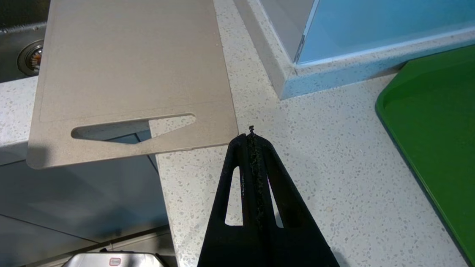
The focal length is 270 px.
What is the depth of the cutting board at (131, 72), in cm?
35.6
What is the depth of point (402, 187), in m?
0.309
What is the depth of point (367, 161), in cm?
32.3
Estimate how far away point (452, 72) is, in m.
0.356
